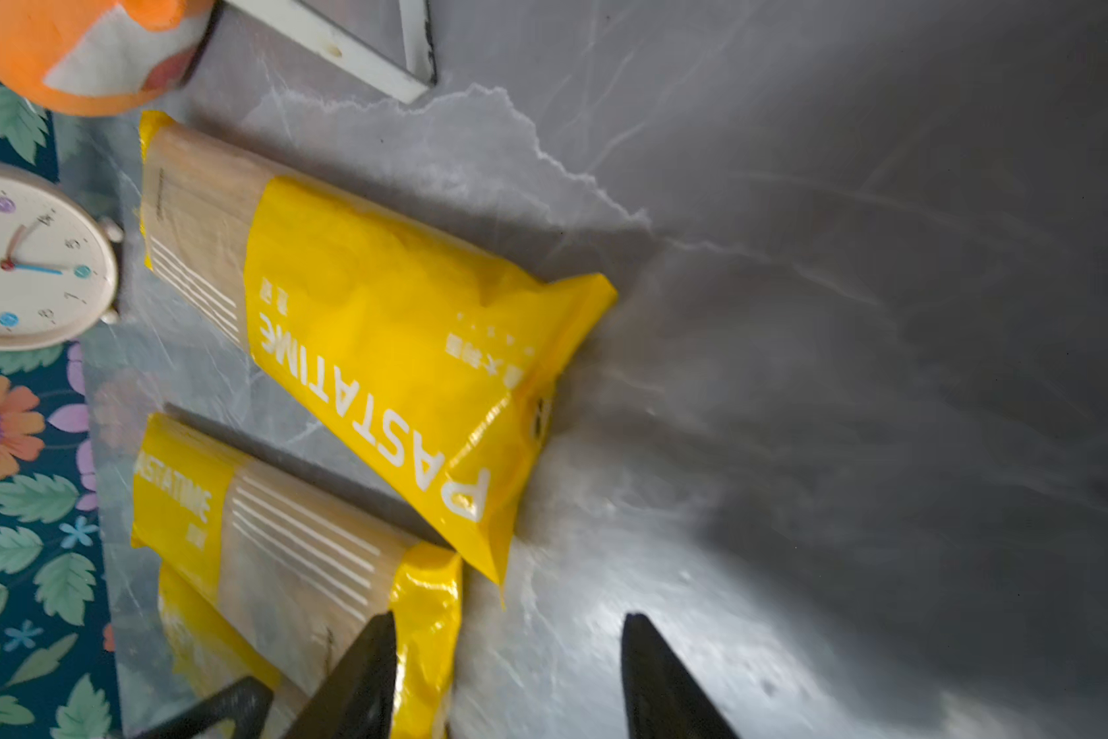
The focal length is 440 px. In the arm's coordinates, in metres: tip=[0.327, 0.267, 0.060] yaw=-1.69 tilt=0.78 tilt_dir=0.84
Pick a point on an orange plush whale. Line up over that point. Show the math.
Orange plush whale: at (82, 56)
Where the gripper would land: (499, 634)
Offset right in the picture ≈ -0.236 m
Offset up in the picture ≈ 0.189 m
Picture right, in the arm's axes = (cos(yaw), sin(yaw)) = (cos(-1.69), sin(-1.69)) = (-0.119, -0.993)
Picture up, in the arm's axes = (-sin(yaw), cos(yaw)) = (0.993, -0.119)
Move = offset right × picture right + offset up × picture up = -0.236 × (-0.119, -0.993) + 0.189 × (0.993, -0.119) = (0.216, 0.212) m
Target = tip + move = (0.327, 0.267) + (0.216, 0.212) = (0.543, 0.479) m
Length of the move = √(0.216² + 0.212²) = 0.303 m
Already lined up (within 0.02 m)? 0.303 ≥ 0.02, so no
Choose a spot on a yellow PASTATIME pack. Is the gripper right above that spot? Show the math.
Yellow PASTATIME pack: at (411, 336)
Where the gripper would land: (499, 634)
Offset right in the picture ≈ -0.045 m
Offset up in the picture ≈ 0.061 m
Picture right, in the arm's axes = (cos(yaw), sin(yaw)) = (cos(-1.69), sin(-1.69)) = (-0.119, -0.993)
Picture up, in the arm's axes = (-sin(yaw), cos(yaw)) = (0.993, -0.119)
Move = offset right × picture right + offset up × picture up = -0.045 × (-0.119, -0.993) + 0.061 × (0.993, -0.119) = (0.066, 0.037) m
Target = tip + move = (0.327, 0.267) + (0.066, 0.037) = (0.393, 0.304) m
Length of the move = √(0.066² + 0.037²) = 0.076 m
Lined up (within 0.02 m)? 0.076 ≥ 0.02, so no
